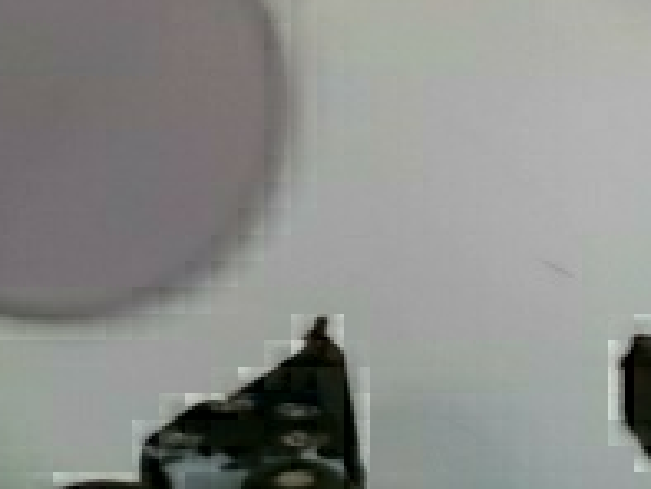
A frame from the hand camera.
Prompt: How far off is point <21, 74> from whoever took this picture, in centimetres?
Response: about 51.3 cm

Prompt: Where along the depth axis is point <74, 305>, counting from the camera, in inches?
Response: about 20.6 in

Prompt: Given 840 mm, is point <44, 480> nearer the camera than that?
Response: yes

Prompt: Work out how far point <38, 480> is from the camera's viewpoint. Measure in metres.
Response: about 0.532 m

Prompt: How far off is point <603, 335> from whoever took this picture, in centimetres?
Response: about 54.3 cm

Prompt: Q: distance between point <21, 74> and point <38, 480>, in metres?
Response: about 0.211 m

